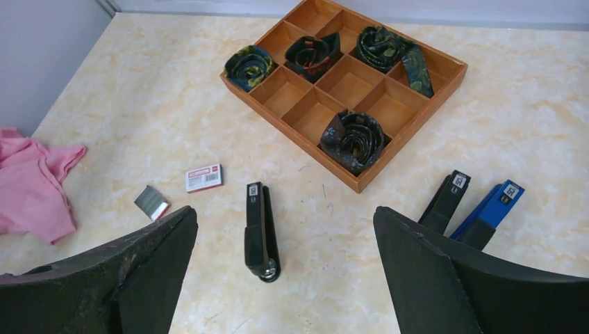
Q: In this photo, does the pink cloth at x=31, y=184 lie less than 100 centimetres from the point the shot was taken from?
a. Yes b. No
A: a. Yes
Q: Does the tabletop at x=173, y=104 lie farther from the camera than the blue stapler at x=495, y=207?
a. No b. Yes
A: b. Yes
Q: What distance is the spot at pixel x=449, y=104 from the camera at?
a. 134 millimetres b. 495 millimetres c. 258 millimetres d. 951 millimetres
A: b. 495 millimetres
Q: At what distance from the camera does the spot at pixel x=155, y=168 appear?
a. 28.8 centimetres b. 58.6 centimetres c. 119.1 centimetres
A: b. 58.6 centimetres
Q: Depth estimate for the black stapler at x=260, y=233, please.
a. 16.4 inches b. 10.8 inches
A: a. 16.4 inches
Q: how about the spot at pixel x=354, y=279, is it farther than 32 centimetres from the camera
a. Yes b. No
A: a. Yes
